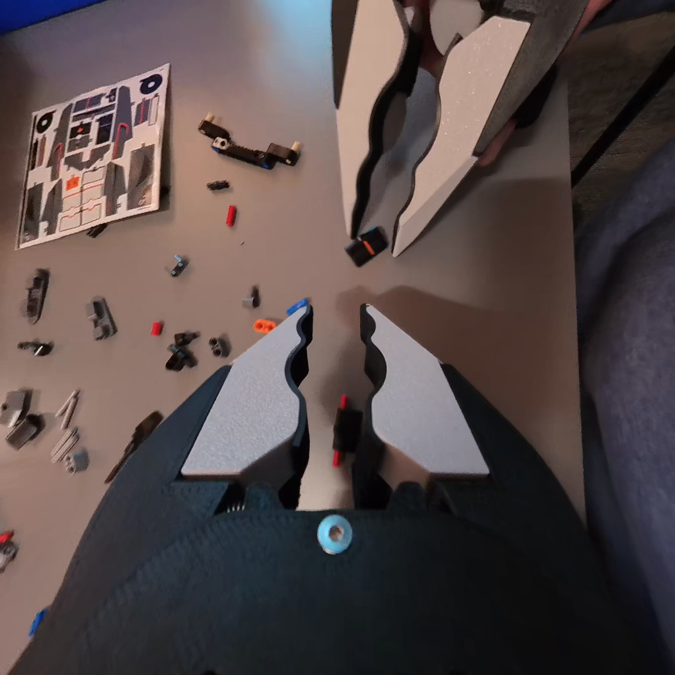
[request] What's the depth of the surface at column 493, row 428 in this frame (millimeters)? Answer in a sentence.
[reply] Seen from the camera, the surface at column 493, row 428 lies at a depth of 72 mm.
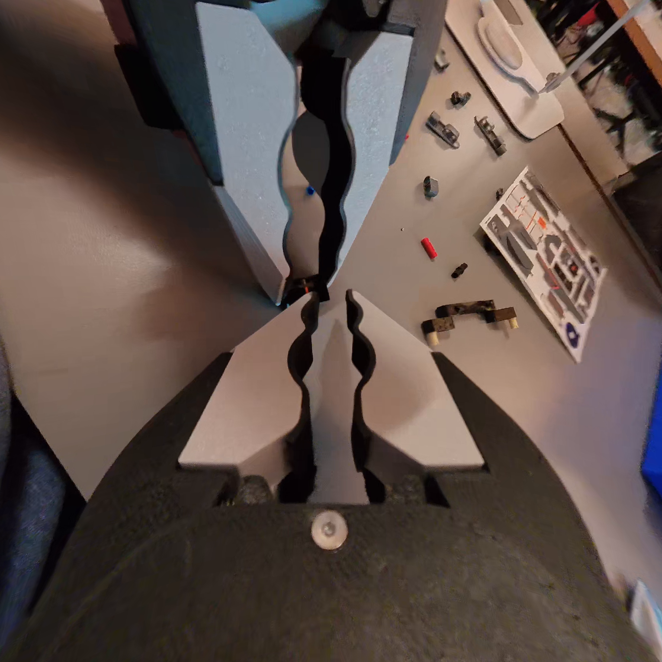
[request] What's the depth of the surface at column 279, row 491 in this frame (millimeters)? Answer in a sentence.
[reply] Seen from the camera, the surface at column 279, row 491 lies at a depth of 131 mm.
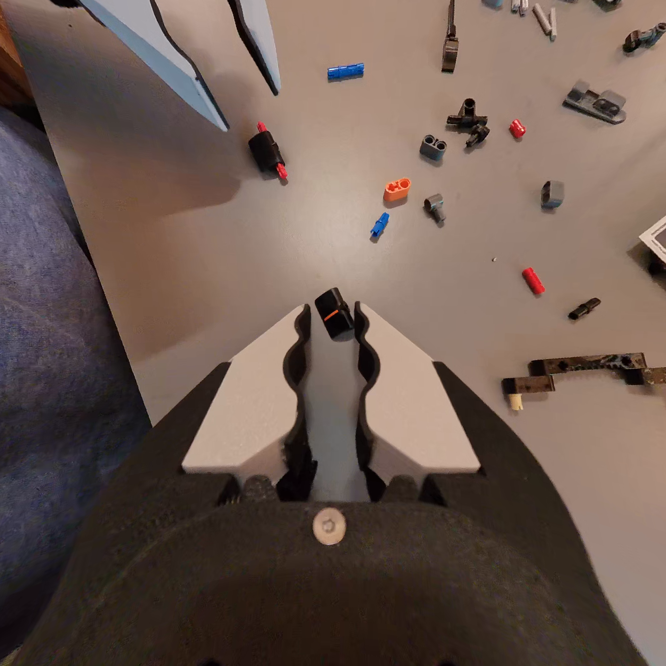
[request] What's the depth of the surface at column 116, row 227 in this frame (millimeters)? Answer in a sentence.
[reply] Seen from the camera, the surface at column 116, row 227 lies at a depth of 168 mm.
